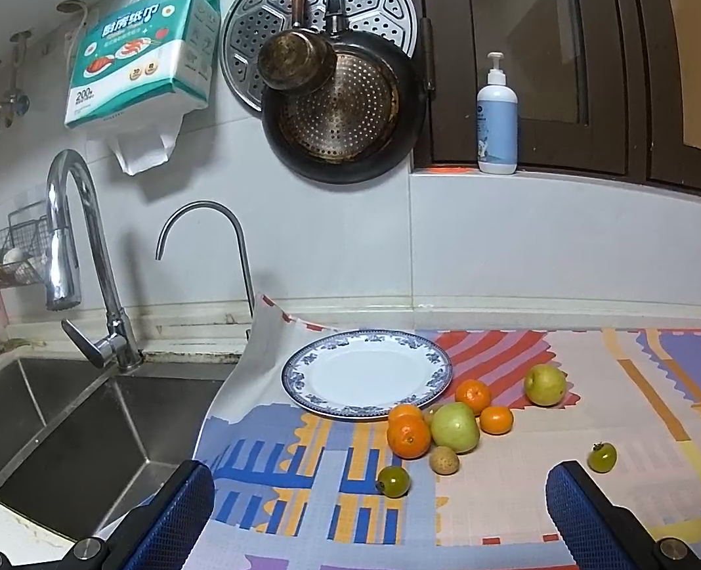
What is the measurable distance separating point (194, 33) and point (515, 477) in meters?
0.67

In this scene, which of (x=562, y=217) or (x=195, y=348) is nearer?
(x=562, y=217)

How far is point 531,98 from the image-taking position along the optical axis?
56.4 centimetres

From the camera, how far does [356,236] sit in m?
0.60

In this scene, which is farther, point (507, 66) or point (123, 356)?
point (123, 356)

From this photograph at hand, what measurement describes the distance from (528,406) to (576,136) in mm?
440

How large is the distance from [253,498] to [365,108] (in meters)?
0.47

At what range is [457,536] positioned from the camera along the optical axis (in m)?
0.26

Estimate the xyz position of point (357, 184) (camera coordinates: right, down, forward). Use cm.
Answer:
(0.9, -14.7, 57.6)

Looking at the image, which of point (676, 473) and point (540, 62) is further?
point (540, 62)

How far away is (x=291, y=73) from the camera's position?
44.2 centimetres

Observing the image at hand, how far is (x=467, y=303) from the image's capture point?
60.2 cm

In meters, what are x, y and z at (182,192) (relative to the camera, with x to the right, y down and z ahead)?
(-0.279, -0.161, 0.621)

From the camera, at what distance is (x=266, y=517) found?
11.74 inches

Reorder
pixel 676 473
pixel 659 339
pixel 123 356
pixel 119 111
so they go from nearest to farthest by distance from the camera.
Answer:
pixel 676 473 → pixel 119 111 → pixel 659 339 → pixel 123 356

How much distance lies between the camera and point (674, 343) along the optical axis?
50.1 cm

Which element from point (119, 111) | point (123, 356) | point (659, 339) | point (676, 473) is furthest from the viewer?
point (123, 356)

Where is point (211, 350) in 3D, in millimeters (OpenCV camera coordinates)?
(-233, 104, 638)

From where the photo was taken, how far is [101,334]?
72.1 cm

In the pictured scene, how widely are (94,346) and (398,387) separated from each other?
477 mm

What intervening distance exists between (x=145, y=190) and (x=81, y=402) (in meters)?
0.37

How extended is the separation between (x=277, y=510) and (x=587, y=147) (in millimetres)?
665

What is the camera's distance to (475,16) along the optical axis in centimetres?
53.4
